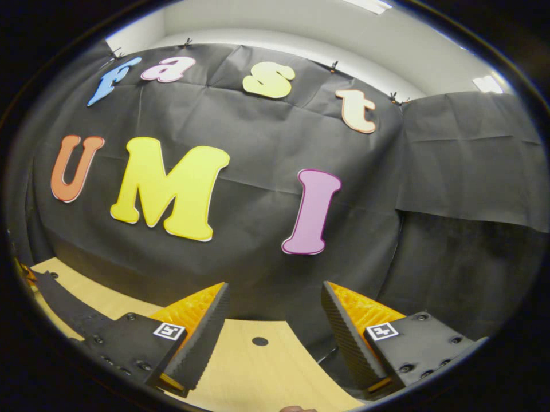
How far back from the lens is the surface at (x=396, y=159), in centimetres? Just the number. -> 73.1
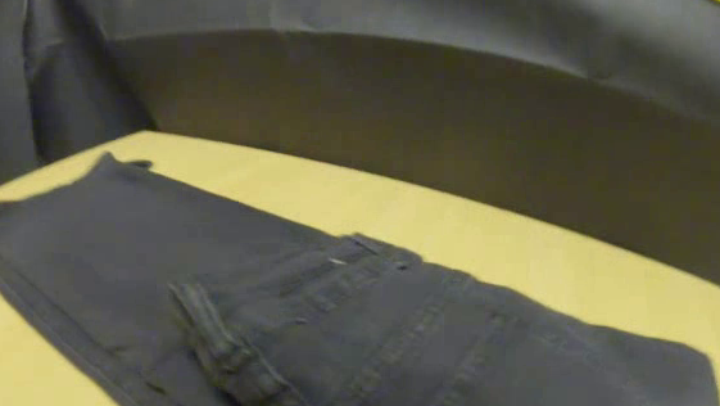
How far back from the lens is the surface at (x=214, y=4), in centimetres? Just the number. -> 43.5
